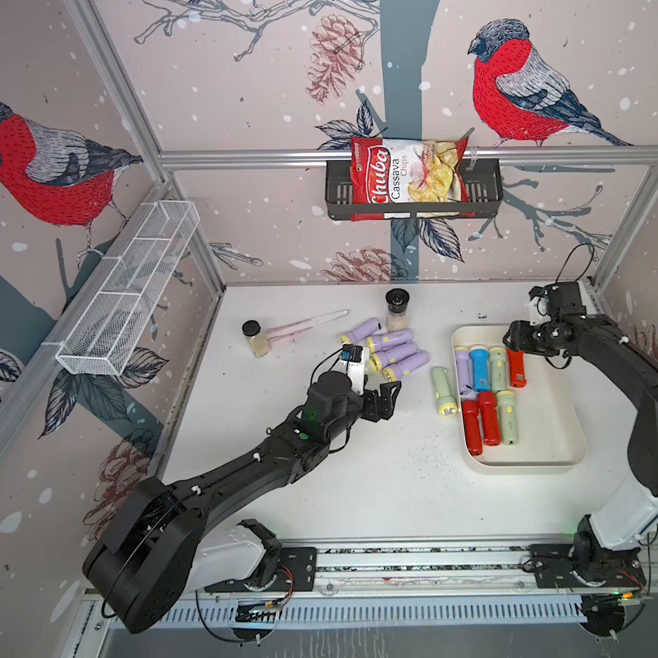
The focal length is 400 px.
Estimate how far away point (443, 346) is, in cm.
108.4
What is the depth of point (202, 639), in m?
0.69
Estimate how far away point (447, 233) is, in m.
1.16
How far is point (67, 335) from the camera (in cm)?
65.5
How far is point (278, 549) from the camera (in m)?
0.68
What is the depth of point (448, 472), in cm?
86.8
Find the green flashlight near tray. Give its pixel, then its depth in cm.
(444, 390), 96.5 cm
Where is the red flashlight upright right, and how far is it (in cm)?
(470, 409), 91.8 cm
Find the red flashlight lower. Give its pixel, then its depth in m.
(488, 400), 0.944 m
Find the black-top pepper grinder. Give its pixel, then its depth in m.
(397, 299), 1.038 m
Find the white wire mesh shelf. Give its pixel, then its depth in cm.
(101, 342), 70.7 cm
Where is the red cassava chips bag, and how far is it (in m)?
(383, 170), 0.886 m
